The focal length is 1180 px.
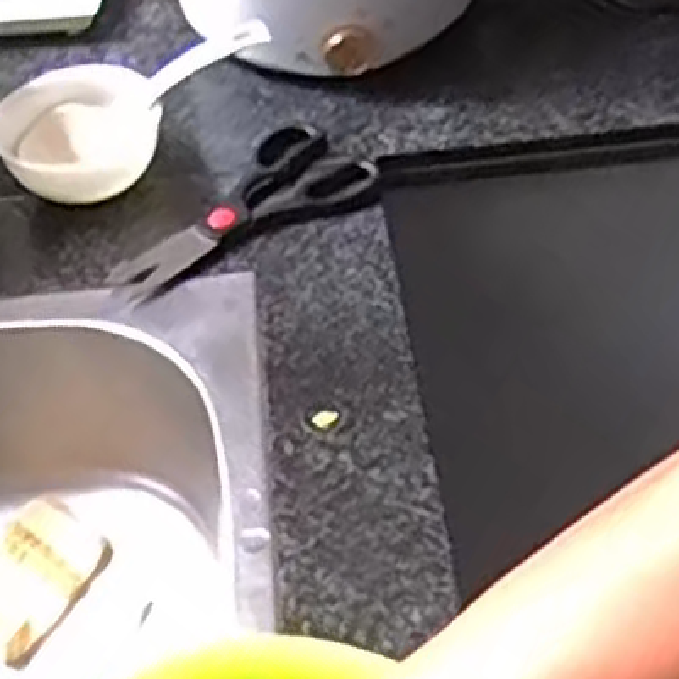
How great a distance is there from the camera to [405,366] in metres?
0.712

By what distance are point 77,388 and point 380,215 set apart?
0.237m

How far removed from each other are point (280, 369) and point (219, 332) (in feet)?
0.167

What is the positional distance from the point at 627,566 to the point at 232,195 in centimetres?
52.9

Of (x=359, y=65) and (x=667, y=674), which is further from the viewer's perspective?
(x=359, y=65)

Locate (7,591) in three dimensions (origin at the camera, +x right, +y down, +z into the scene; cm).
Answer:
(-22.6, 17.1, 81.2)

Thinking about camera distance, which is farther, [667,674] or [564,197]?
[564,197]

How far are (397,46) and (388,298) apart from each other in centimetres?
22.8

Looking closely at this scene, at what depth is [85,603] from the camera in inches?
32.36

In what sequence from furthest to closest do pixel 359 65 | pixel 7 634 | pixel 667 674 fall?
1. pixel 359 65
2. pixel 7 634
3. pixel 667 674

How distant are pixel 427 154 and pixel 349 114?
0.079 m

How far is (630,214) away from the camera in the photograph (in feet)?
2.980

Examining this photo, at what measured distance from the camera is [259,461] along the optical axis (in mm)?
671

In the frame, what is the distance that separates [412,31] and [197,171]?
19.5cm

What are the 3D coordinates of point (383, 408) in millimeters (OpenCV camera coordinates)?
(26, 40, 693)

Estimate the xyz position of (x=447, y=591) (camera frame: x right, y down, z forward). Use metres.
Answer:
(0.055, 0.128, 0.613)

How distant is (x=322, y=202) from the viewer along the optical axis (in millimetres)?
811

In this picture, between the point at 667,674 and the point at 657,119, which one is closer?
the point at 667,674

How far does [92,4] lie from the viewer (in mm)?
983

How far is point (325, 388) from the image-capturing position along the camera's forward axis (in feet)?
2.319

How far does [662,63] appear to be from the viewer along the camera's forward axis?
93.1cm

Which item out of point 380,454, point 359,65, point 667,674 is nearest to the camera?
point 667,674

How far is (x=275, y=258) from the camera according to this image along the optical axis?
78.3 centimetres
